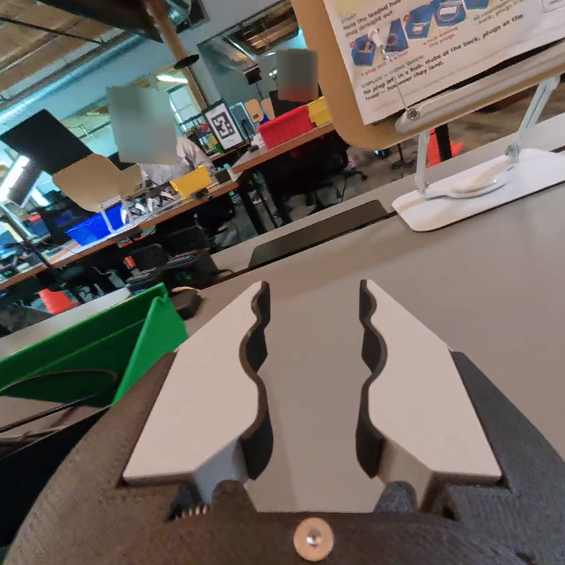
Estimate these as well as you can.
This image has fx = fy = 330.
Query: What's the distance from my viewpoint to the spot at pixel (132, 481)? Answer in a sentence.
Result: Its depth is about 6.2 centimeters.
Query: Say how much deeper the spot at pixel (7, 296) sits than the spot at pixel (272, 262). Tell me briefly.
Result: Roughly 167.2 centimeters.
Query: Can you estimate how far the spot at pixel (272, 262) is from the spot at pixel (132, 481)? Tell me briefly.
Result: About 52.4 centimeters, straight-line.
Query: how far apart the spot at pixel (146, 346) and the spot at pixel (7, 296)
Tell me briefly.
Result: roughly 253.6 centimeters
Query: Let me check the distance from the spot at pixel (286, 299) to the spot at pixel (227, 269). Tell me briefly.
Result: Straight line: 19.7 centimeters.
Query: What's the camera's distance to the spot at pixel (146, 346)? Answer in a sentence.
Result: The camera is 25.9 centimeters from the spot at pixel (146, 346).
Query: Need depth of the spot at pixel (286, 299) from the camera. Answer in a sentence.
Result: The camera is 43.3 centimeters from the spot at pixel (286, 299).
